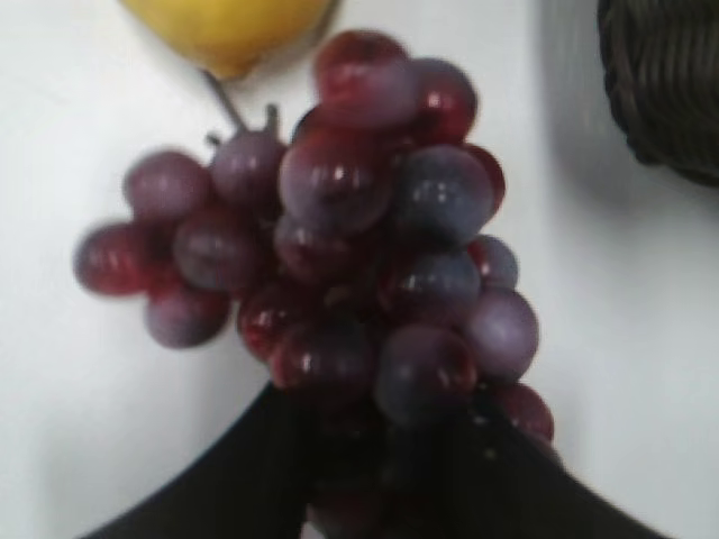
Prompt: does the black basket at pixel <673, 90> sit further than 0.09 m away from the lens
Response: Yep.

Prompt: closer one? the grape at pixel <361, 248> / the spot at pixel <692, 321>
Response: The grape at pixel <361, 248>.

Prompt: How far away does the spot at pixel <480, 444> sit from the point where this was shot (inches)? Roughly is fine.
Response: About 3 in.

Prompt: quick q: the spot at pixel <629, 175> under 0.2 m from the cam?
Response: Yep.

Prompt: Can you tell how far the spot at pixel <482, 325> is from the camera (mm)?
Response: About 101 mm.

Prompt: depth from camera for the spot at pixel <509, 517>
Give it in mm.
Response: About 66 mm.

